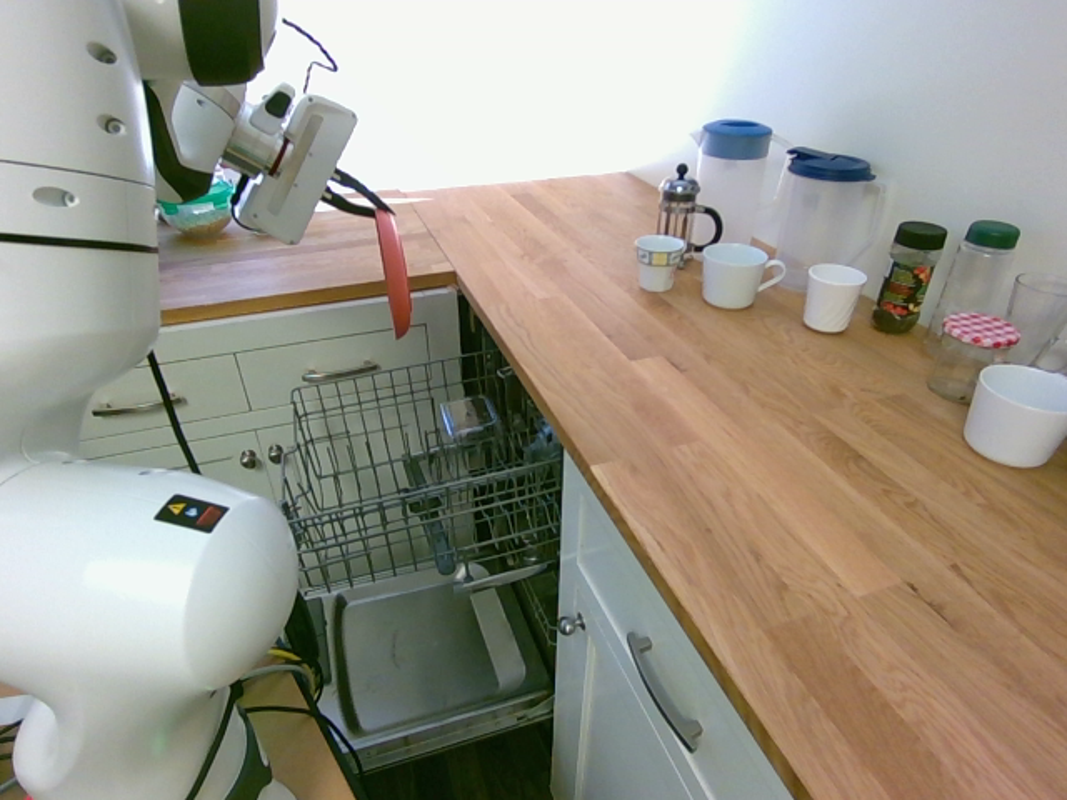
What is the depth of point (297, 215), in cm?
87.5
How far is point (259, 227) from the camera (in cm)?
86.6
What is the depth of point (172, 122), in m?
0.673
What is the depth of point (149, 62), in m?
0.366
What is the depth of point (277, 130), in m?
0.805
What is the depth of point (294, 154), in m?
0.842
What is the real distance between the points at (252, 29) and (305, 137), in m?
0.506
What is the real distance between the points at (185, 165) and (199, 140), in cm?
3.5
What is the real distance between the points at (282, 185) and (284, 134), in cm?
6.5
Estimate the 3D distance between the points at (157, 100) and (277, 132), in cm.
25.8
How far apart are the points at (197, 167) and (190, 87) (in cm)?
7.9
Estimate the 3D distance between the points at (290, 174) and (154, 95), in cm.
30.5
